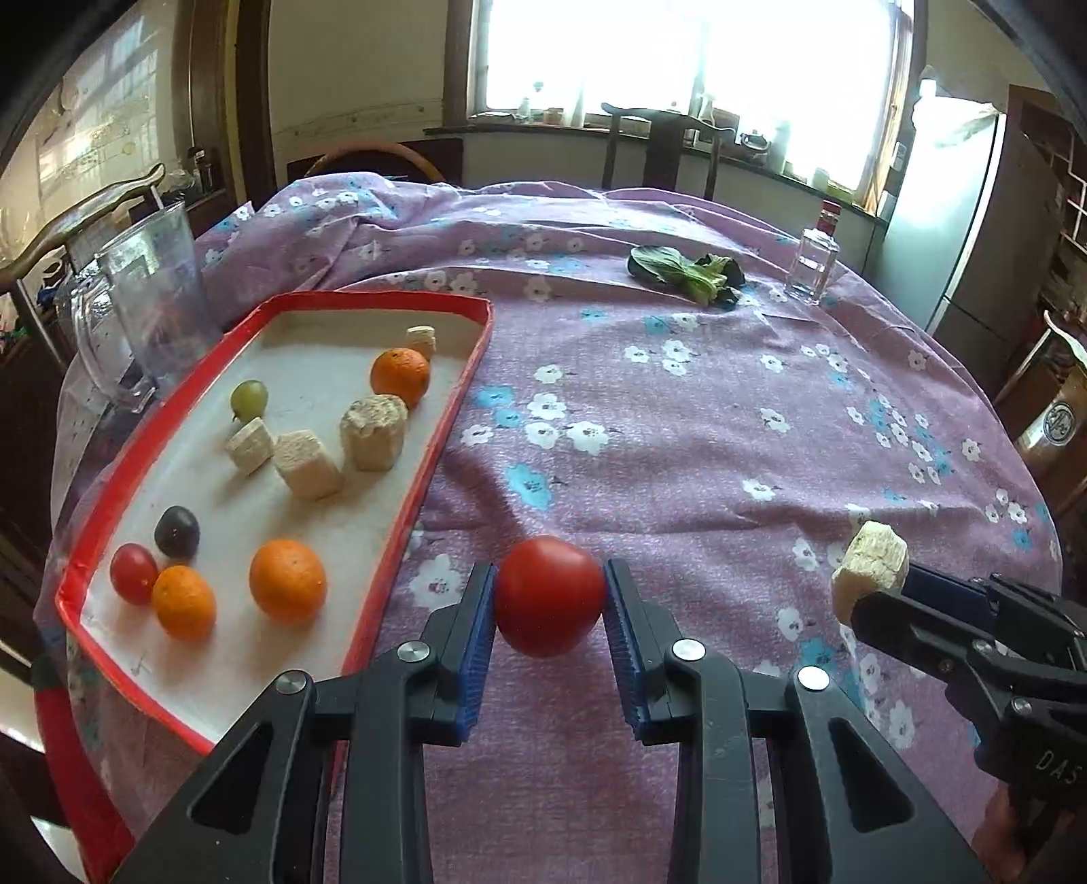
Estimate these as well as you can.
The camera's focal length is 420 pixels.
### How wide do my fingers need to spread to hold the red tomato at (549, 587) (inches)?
1.2 inches

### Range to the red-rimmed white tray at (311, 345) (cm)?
27.9 centimeters

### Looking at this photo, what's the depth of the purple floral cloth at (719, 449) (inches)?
9.4 inches

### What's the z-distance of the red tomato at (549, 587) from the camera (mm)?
106 millimeters

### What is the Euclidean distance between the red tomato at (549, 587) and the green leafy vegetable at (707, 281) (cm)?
37.2 centimeters

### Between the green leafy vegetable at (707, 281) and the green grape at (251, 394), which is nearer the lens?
the green grape

